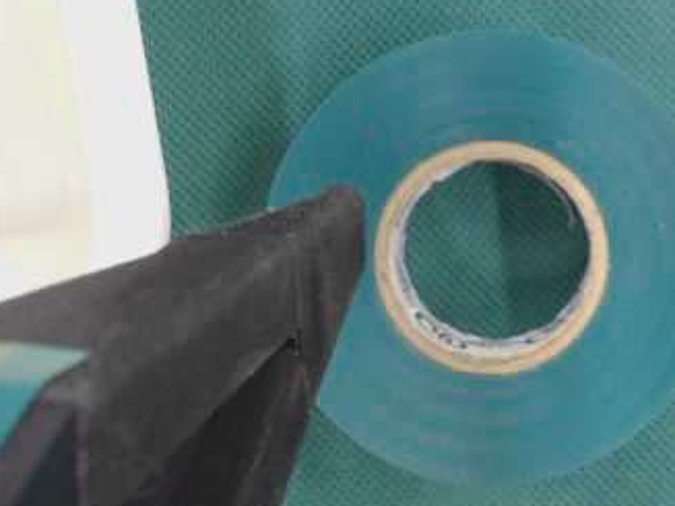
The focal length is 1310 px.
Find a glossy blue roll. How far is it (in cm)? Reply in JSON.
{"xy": [457, 426], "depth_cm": 20.8}
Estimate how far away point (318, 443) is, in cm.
22.5
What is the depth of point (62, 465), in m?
0.10
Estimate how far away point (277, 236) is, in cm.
14.1
